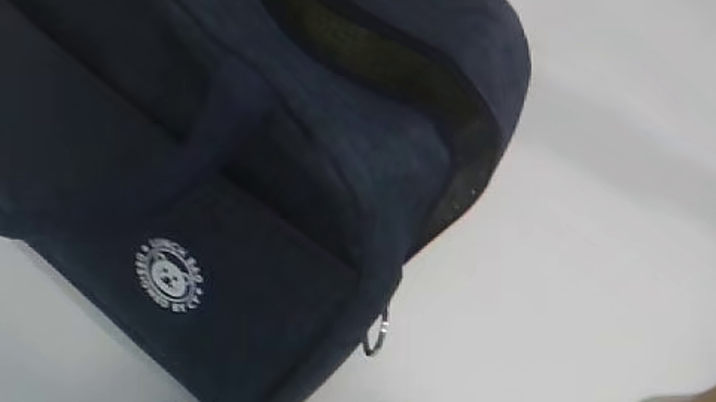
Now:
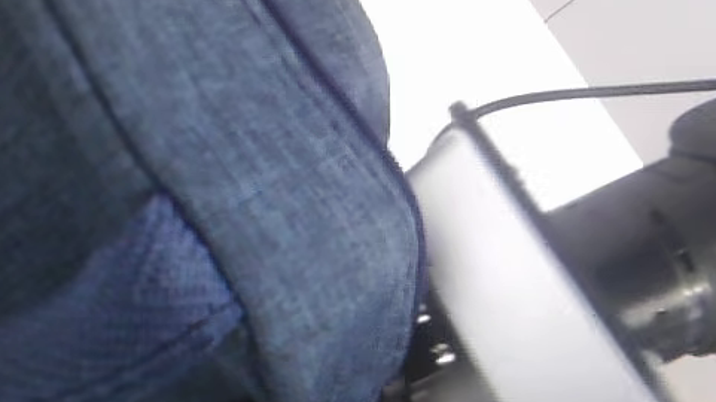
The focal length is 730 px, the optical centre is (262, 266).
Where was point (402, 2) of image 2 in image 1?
[587, 29]
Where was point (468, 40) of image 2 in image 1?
[659, 48]
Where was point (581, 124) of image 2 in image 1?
out of view
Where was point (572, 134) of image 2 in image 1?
out of view
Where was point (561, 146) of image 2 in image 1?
out of view
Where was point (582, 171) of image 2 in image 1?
out of view
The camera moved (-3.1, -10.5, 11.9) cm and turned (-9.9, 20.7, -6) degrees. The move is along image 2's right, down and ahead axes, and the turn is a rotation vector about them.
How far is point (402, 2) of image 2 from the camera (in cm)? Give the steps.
Match in image 1: (587, 29)
Lens distortion: small
Corrected for the turn = (587, 29) rotated by (9.9, -20.7, 6) degrees = (343, -68)
Disparity in y = -68 - 2 = -70 px
Pixels from centre = -68 - 266 = -334 px
Depth = (focal length * move down - pixels from centre * move ahead) / disparity = (730 * (-10.5) - (-334) * 11.9) / (-70) = (-7665 - (-3974.6)) / (-70) = -3690.4 / (-70) = 52.7 cm
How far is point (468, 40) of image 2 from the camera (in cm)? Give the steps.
Match in image 1: (659, 48)
Lens distortion: small
Corrected for the turn = (659, 48) rotated by (9.9, -20.7, 6) degrees = (400, -34)
Disparity in y = -34 - 40 = -74 px
Pixels from centre = -34 - 266 = -300 px
Depth = (focal length * move down - pixels from centre * move ahead) / disparity = (730 * (-10.5) - (-300) * 11.9) / (-74) = (-7665 - (-3570)) / (-74) = -4095 / (-74) = 55.3 cm
